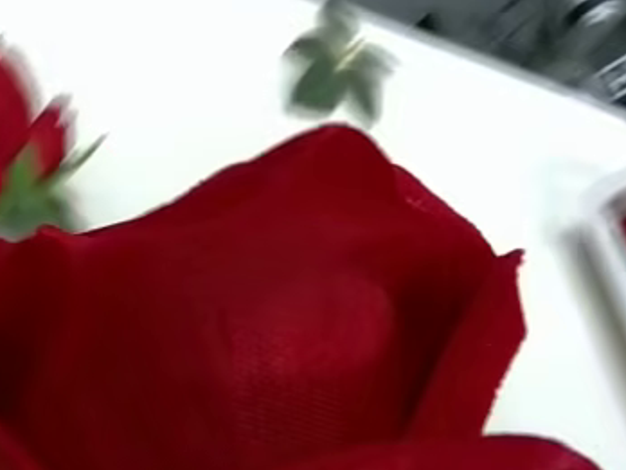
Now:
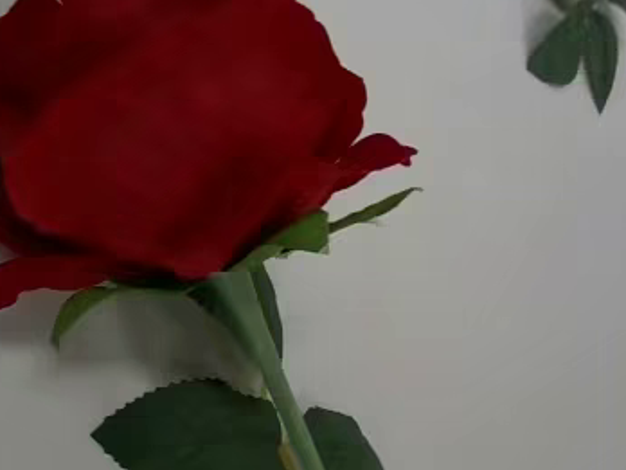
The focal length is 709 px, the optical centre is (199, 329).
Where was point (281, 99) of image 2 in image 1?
out of view
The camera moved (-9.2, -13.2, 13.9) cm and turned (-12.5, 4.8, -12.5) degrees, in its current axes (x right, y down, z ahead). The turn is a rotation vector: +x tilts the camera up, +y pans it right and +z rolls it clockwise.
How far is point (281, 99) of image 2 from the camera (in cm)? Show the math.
Same point in image 1: out of view, so can't triangulate
Depth ≈ 12.0 cm
